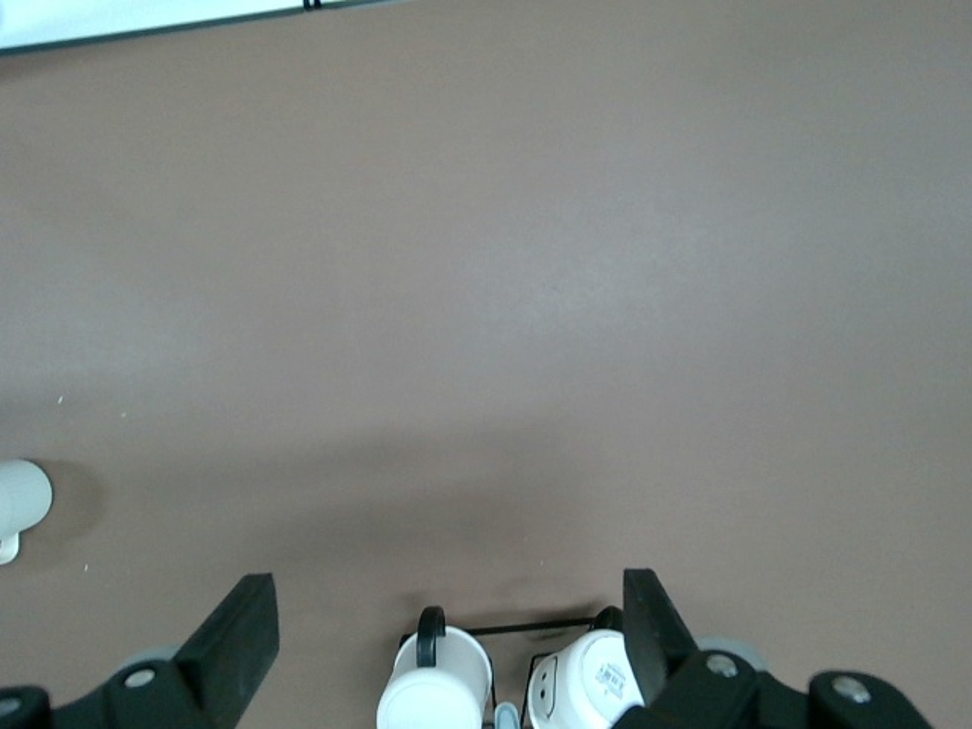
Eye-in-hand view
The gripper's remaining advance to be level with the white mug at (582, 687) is 29.1cm.
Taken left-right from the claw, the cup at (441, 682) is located 2.7cm left.
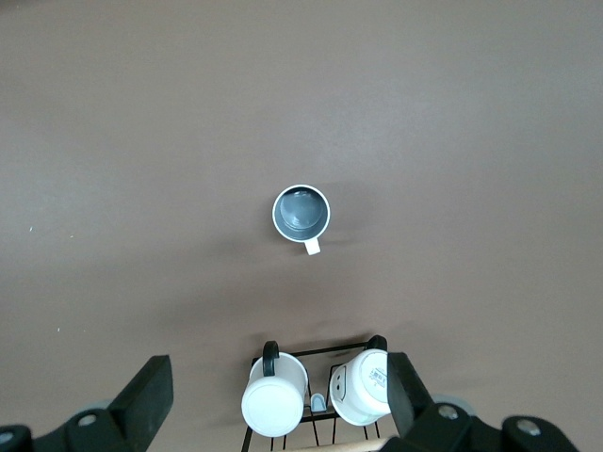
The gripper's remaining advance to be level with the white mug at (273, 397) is 32.5cm.
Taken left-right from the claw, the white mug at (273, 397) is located 2.9cm left.
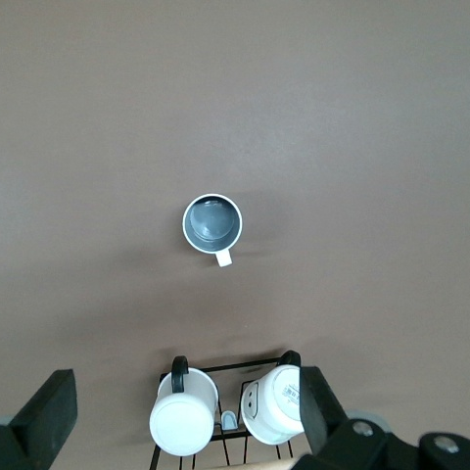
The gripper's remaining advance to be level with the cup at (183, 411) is 32.4cm.
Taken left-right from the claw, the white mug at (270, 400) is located 9.2cm right.
